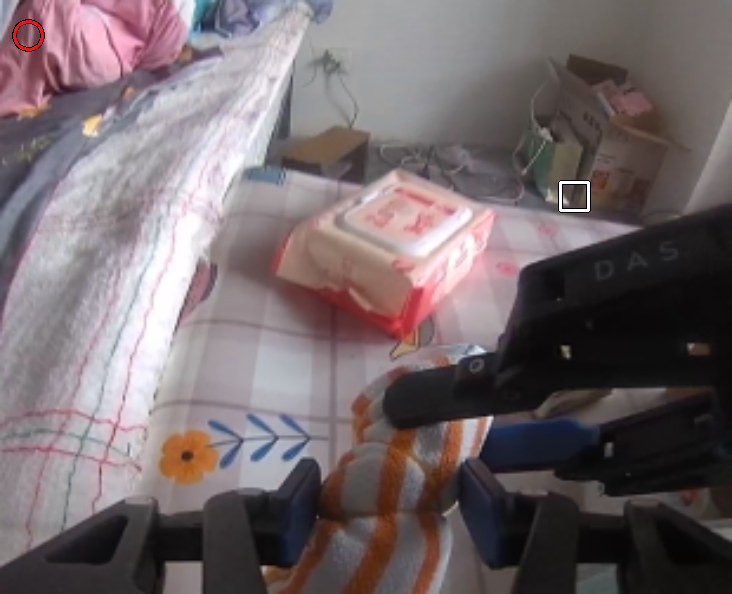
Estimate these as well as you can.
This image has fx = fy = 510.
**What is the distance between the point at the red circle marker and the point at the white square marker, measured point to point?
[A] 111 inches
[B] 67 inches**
B

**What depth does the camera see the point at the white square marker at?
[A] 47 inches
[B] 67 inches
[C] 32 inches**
B

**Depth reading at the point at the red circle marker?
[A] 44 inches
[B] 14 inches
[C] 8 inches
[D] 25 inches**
D

